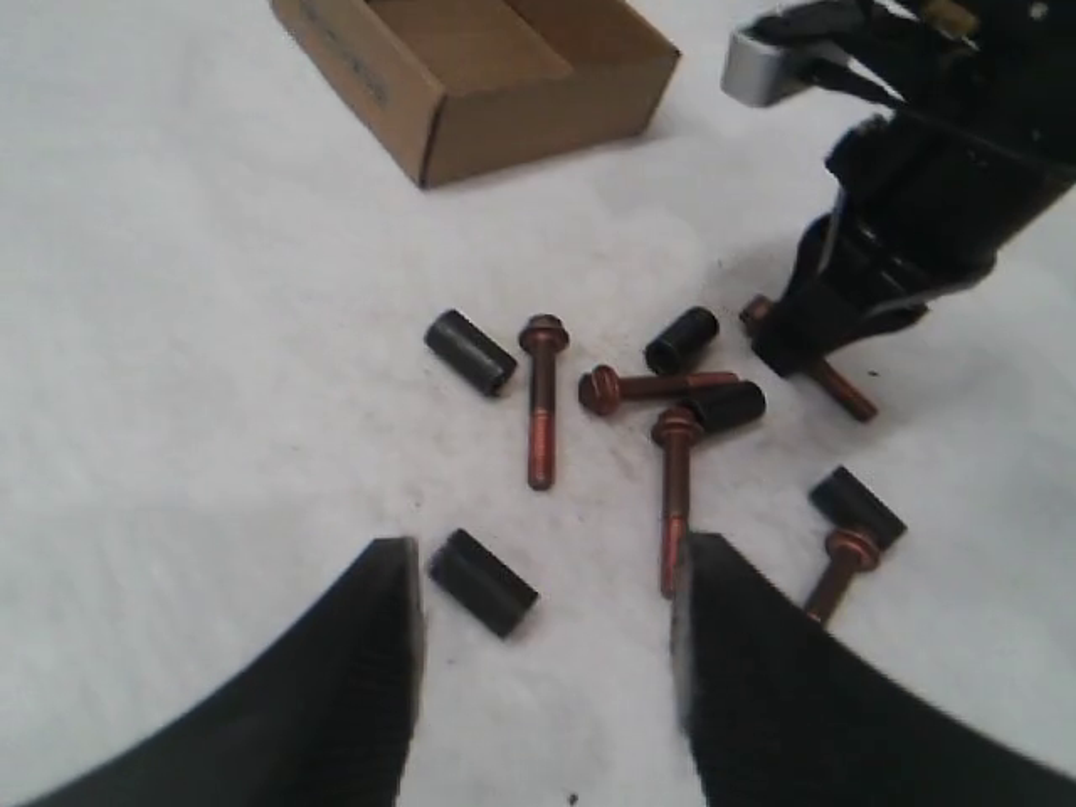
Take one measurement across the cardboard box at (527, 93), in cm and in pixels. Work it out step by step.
Physical size ~ 16.4 cm
Opposite edges: (338, 93), (661, 93)
Apparent size = 661 - 338 = 323 px
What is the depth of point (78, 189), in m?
0.324
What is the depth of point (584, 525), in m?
0.293
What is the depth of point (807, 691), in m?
0.077
